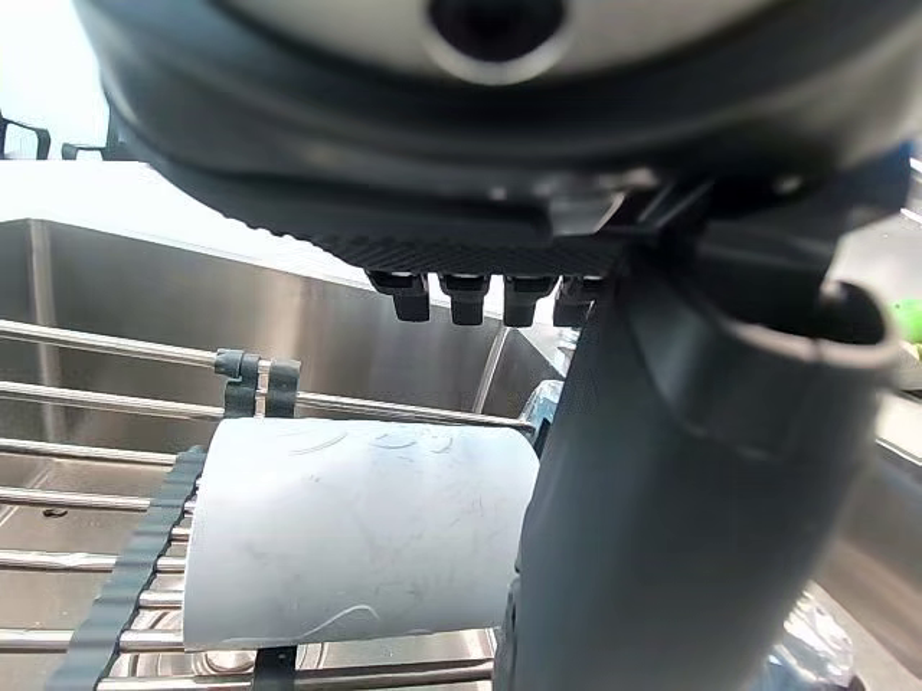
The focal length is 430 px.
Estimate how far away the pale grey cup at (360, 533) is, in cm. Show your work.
Physical span ≈ 7.5 cm
Endpoints: (360, 421), (360, 639)
Span in pixels = 639 - 421 = 218 px
Distance = focal length × physical span / span in pixels = 430 × 7.5 / 218 = 14.8 cm
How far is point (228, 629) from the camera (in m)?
0.126
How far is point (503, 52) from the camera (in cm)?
3.9
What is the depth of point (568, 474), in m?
0.068
